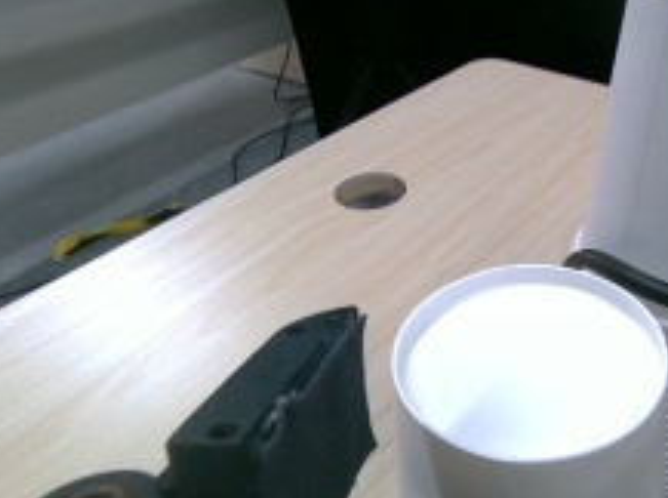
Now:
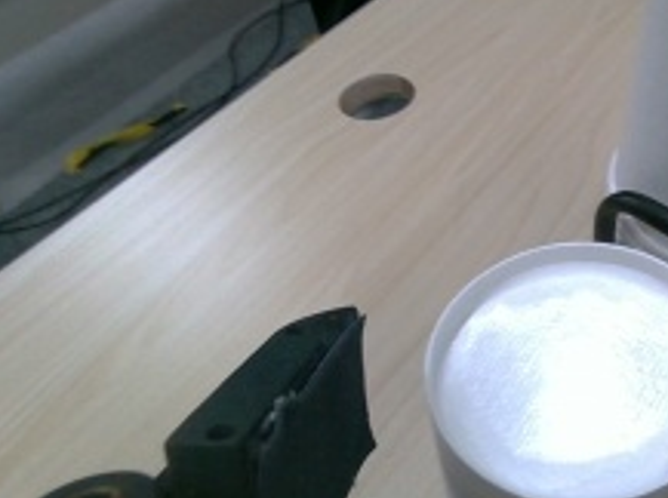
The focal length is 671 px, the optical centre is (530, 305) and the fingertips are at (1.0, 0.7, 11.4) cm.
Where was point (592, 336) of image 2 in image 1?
[547, 336]
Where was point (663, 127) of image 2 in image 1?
[621, 194]
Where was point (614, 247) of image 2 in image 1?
[568, 271]
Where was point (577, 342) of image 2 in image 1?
[533, 340]
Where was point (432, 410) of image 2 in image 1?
[395, 387]
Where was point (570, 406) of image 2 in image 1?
[522, 390]
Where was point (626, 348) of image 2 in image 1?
[577, 348]
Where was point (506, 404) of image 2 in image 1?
[465, 383]
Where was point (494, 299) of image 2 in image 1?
[459, 306]
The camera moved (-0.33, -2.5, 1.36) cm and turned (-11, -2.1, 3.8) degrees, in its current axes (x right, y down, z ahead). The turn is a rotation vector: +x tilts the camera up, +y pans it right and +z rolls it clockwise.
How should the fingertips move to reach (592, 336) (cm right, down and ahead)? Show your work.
Match in image 1: (547, 336)
Lens distortion: small
With the camera's turn undone = (547, 336) rotated by (11, 2.1, -3.8) degrees = (570, 204)
Disparity in y = 204 - 336 = -132 px
Pixels from centre = 204 - 305 = -101 px
Depth = (focal length · move down - pixels from centre · move ahead) / disparity = (671 · (-2.5) - (-101) · 1.36) / (-132) = (-1677.5 - (-137.36)) / (-132) = -1540.14 / (-132) = 11.7 cm
Right of the camera = (x - centre x) · depth / focal length = (592 - 530) · 11.7 / 671 = 1.1 cm
Down from the camera = (y - centre y) · depth / focal length = (336 - 305) · 11.7 / 671 = 0.5 cm
From the fingertips = (right, down, depth) - fingertips = (1.1, 0.5, 11.7) - (1.0, 0.7, 11.4) = (0.1, -0.2, 0.3) cm
Would the fingertips close on that exact spot? yes
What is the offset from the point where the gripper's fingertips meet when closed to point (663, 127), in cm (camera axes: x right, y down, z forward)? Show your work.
Match in image 1: (621, 194)
Lens distortion: small
With the camera's turn undone = (621, 194) rotated by (11, 2.1, -3.8) degrees = (639, 47)
Disparity in y = 47 - 127 = -80 px
Pixels from centre = 47 - 305 = -258 px
Depth = (focal length · move down - pixels from centre · move ahead) / disparity = (671 · (-2.5) - (-258) · 1.36) / (-80) = (-1677.5 - (-350.88)) / (-80) = -1326.62 / (-80) = 16.6 cm
Right of the camera = (x - centre x) · depth / focal length = (663 - 530) · 16.6 / 671 = 3.3 cm
Down from the camera = (y - centre y) · depth / focal length = (127 - 305) · 16.6 / 671 = -4.4 cm
From the fingertips = (right, down, depth) - fingertips = (3.3, -4.4, 16.6) - (1.0, 0.7, 11.4) = (2.3, -5.1, 5.2) cm
Would the fingertips close on that exact spot? no
